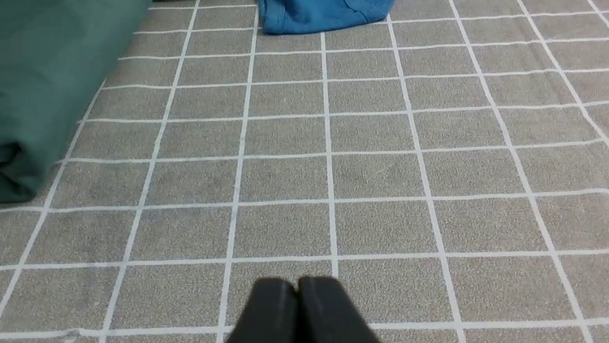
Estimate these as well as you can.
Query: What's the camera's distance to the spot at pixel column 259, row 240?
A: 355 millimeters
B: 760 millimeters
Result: A
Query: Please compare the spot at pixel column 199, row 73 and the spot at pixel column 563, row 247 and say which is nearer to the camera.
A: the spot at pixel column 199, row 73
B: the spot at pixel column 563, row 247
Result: B
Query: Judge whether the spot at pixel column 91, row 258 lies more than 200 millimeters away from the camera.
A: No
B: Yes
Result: B
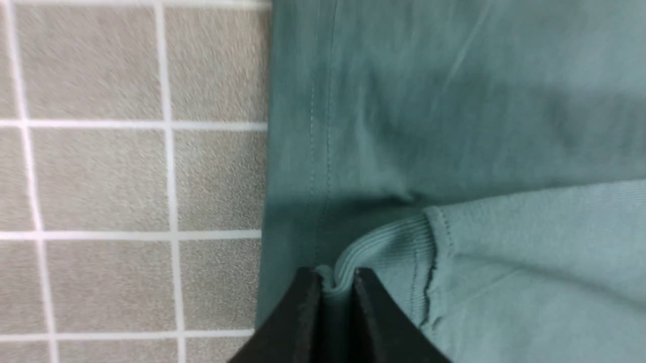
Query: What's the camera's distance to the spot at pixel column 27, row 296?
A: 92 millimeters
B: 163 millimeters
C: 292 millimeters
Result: B
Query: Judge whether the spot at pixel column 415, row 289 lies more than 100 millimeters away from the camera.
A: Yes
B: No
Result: A
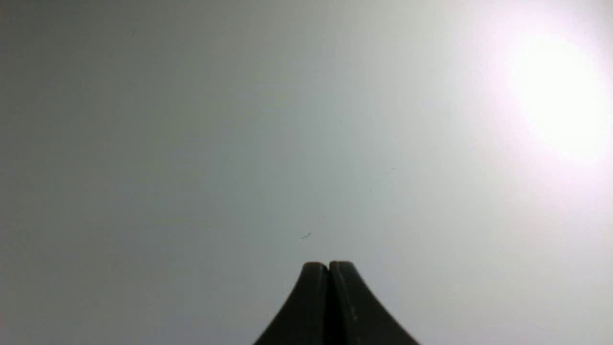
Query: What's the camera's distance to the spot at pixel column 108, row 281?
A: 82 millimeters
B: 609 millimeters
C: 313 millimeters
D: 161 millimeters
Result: C
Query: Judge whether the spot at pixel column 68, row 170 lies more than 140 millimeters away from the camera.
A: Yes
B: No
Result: A
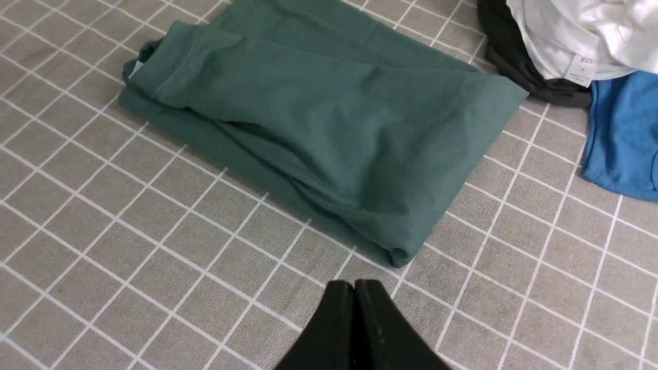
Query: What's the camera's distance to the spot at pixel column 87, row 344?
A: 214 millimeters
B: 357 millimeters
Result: B
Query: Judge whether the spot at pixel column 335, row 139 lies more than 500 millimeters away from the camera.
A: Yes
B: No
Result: B
